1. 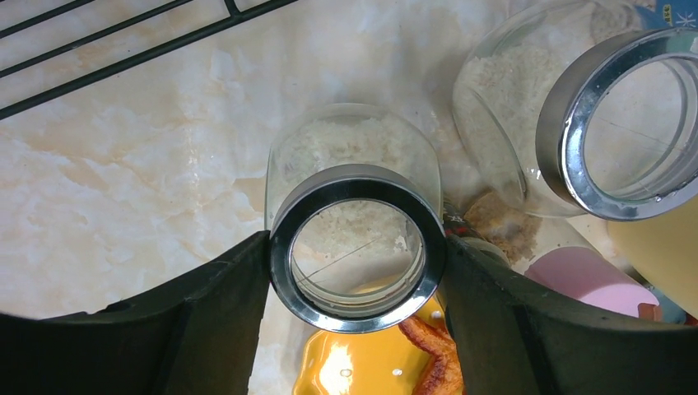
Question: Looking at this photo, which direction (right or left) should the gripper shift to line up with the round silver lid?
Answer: right

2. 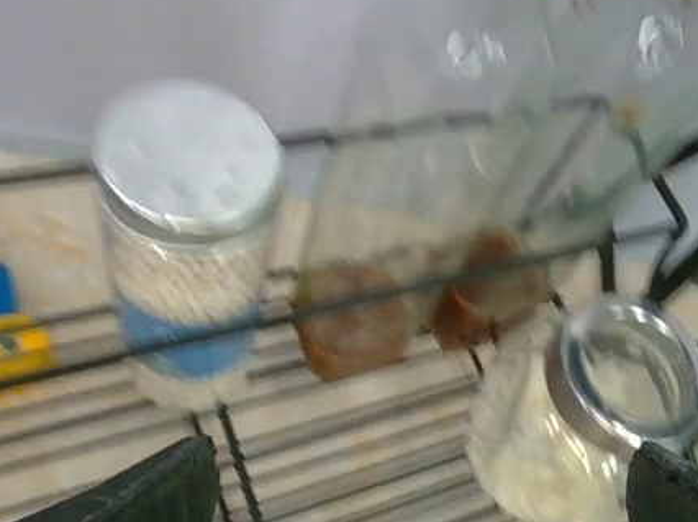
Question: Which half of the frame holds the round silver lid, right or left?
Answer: left

